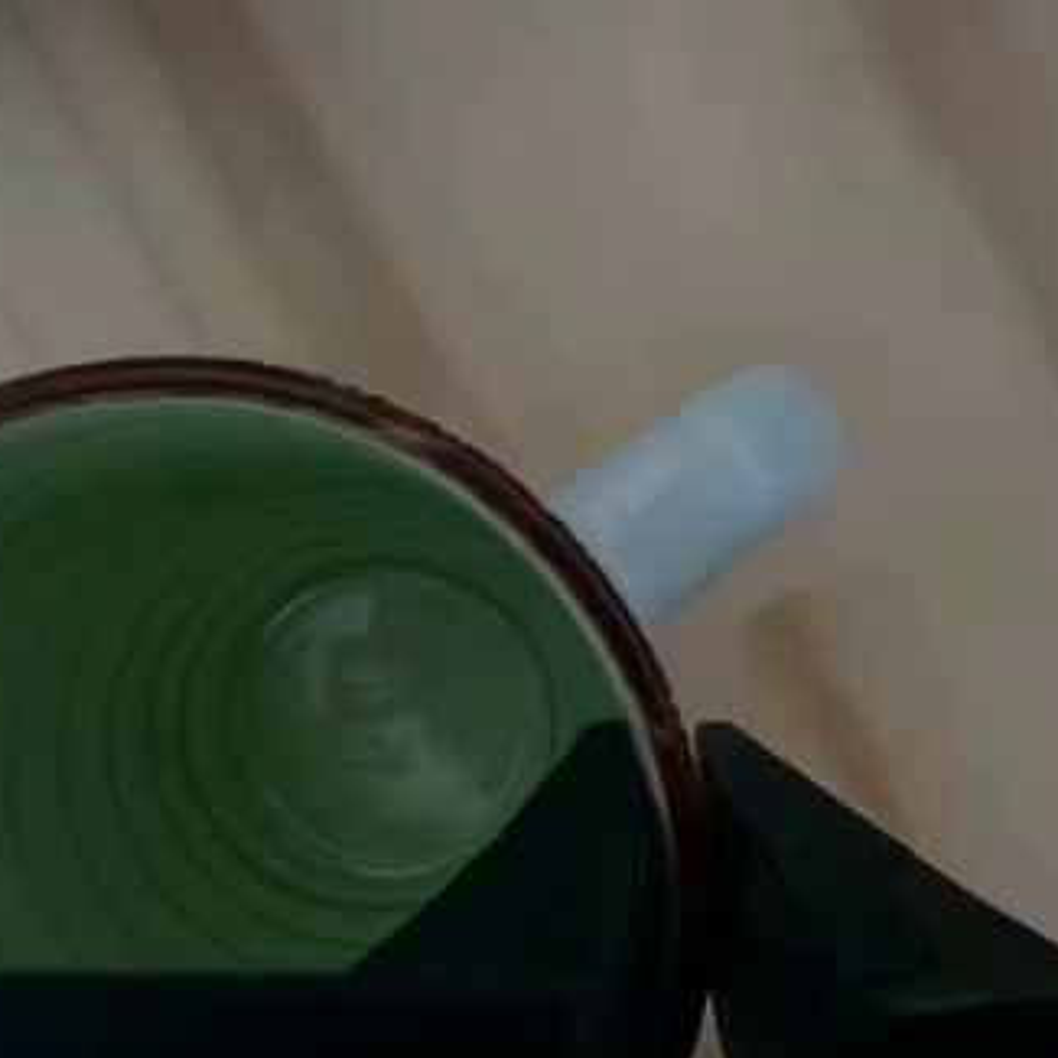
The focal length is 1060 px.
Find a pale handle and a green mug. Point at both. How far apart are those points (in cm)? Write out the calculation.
Pale handle: pixel (730, 467), depth ≈ 10.4 cm
Green mug: pixel (161, 662), depth ≈ 13.5 cm
Gap across the image ≈ 7.2 cm
Depth gap = 13.5 − 10.4 = 3.1 cm
Distance = √(gap across the image² + depth gap²) = √(7.2² + 3.1²) = 7.8 cm
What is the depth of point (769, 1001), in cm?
7.7
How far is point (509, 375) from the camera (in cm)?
23.8
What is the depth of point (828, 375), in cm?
22.7
